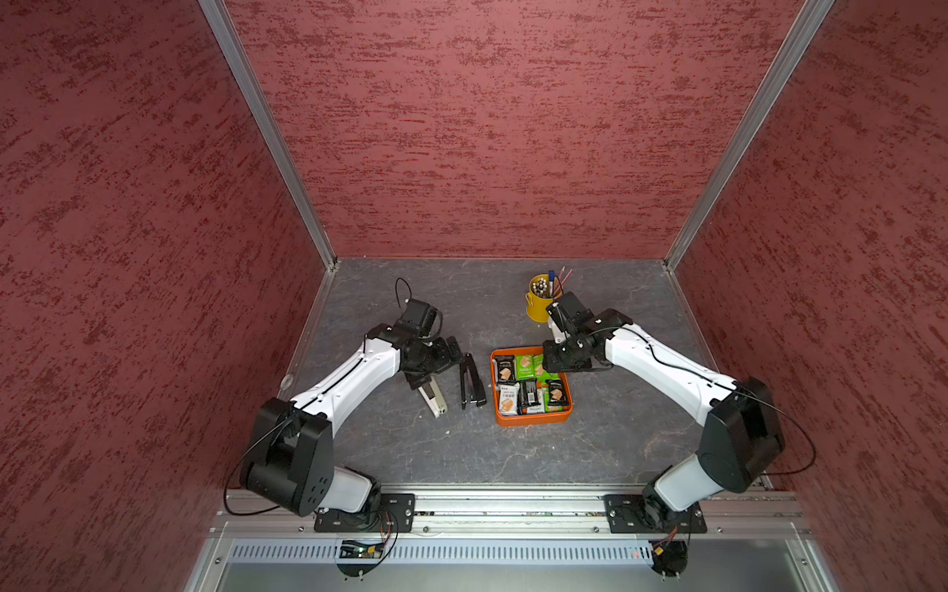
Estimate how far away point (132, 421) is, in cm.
56.8
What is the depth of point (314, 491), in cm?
44.3
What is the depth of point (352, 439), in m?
0.86
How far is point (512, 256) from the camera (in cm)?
127.8
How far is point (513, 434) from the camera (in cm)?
86.6
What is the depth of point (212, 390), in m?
0.73
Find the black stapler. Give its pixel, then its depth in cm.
(472, 392), 90.8 cm
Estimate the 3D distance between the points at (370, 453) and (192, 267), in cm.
53.7
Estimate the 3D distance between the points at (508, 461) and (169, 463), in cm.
65.1
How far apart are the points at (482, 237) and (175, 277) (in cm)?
79.7
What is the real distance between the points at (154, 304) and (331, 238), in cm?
63.2
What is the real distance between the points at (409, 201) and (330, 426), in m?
0.79
